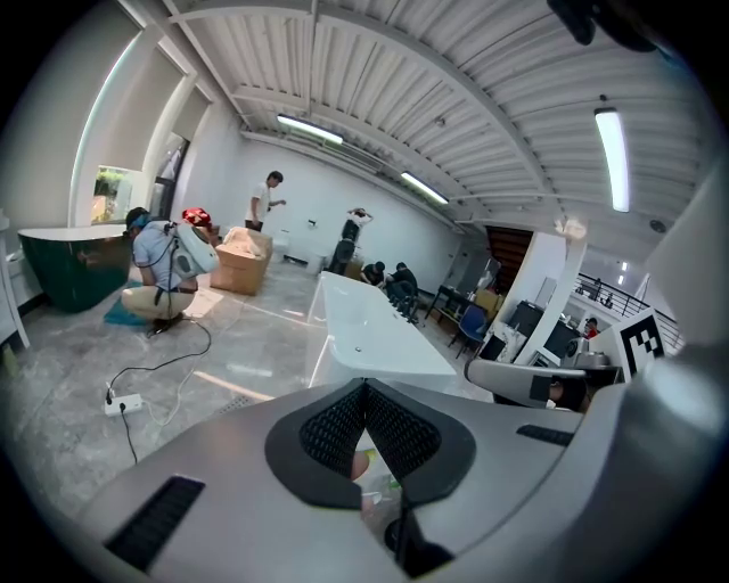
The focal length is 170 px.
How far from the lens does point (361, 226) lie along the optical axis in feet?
10.610

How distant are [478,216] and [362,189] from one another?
2867 mm

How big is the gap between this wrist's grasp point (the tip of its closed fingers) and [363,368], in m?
0.610

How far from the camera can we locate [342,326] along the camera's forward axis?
1856mm

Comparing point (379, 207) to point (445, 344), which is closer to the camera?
point (445, 344)

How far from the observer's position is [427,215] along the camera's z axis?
14.561ft

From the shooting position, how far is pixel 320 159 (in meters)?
3.357

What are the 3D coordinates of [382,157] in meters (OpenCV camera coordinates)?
(0.436, -2.863, 3.068)

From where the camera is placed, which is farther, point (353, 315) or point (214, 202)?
point (214, 202)

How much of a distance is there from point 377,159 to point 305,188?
1.755 meters

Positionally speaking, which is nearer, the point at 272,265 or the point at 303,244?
the point at 272,265

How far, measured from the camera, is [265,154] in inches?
119.67

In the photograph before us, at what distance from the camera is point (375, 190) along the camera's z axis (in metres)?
3.929

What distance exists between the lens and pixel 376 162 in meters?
3.106

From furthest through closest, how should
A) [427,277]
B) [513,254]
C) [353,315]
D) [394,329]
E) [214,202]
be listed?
[427,277] > [513,254] > [214,202] > [353,315] > [394,329]

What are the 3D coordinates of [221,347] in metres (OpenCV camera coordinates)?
(-1.033, 0.404, 1.039)

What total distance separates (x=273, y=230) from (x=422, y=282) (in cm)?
435.7

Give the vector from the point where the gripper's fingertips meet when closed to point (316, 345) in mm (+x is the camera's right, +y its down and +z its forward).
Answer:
(-286, 269, 907)

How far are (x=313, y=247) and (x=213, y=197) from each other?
8.449ft

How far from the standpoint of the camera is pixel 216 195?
2777 millimetres

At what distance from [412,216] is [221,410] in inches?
199.14

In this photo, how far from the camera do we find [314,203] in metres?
3.755

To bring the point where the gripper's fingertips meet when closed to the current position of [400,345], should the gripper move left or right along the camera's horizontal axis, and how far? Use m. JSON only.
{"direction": "right", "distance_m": 0.284}

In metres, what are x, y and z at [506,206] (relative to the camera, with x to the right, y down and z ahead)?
(2.876, -1.726, 2.613)

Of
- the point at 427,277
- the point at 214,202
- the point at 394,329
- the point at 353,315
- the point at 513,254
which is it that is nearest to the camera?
the point at 394,329

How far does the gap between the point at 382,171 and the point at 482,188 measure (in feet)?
7.786

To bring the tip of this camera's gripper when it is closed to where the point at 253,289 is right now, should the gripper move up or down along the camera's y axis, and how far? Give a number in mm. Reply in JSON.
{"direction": "up", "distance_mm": 96}
